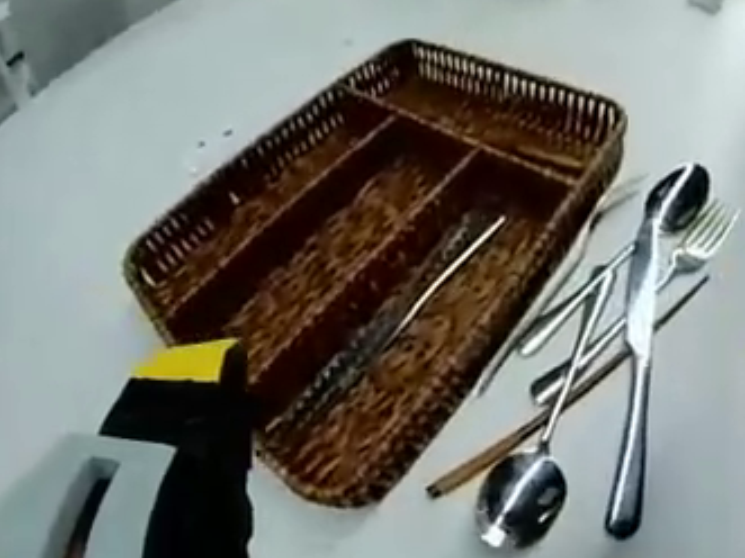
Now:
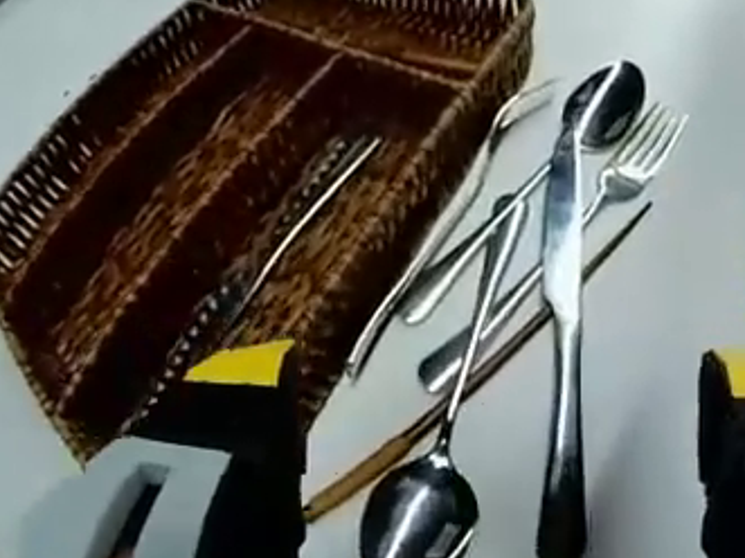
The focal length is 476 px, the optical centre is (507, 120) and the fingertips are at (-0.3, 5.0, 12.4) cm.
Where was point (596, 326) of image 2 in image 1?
[662, 363]
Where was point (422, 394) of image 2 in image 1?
[531, 405]
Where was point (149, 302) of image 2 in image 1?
[322, 328]
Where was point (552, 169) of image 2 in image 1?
[636, 248]
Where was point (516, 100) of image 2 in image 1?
[611, 192]
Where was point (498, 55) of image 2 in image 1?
[600, 159]
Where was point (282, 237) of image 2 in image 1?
[426, 286]
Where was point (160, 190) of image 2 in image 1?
[314, 240]
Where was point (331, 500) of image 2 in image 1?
[456, 480]
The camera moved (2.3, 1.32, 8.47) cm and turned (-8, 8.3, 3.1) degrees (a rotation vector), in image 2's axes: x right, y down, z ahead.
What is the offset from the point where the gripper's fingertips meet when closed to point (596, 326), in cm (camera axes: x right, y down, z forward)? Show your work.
In image 1: (662, 363)
Lens distortion: too large to triangulate
Depth ≈ 20.6 cm
Right of the camera ≈ 4.2 cm
Down from the camera ≈ 9.7 cm
Offset = (right, down, depth) - fingertips = (4.2, 9.7, 20.6) - (-0.3, 5.0, 12.4) = (4.5, 4.7, 8.2) cm
Between the fingers? no
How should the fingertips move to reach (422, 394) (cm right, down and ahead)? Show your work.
In image 1: (531, 405)
Lens distortion: too large to triangulate
Depth ≈ 18.0 cm
Right of the camera ≈ -3.7 cm
Down from the camera ≈ 11.9 cm
Offset = (right, down, depth) - fingertips = (-3.7, 11.9, 18.0) - (-0.3, 5.0, 12.4) = (-3.4, 6.9, 5.6) cm
Between the fingers? no
